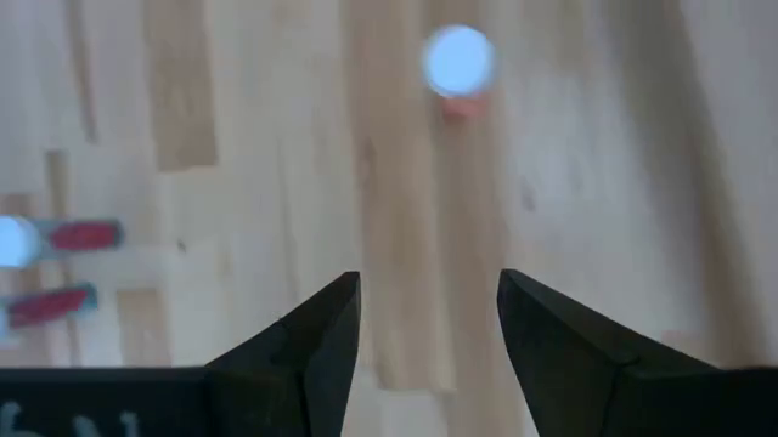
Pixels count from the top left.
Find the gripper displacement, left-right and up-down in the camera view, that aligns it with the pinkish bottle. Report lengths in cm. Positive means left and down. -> -1.6, -6.0
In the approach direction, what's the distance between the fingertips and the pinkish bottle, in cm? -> 7.3
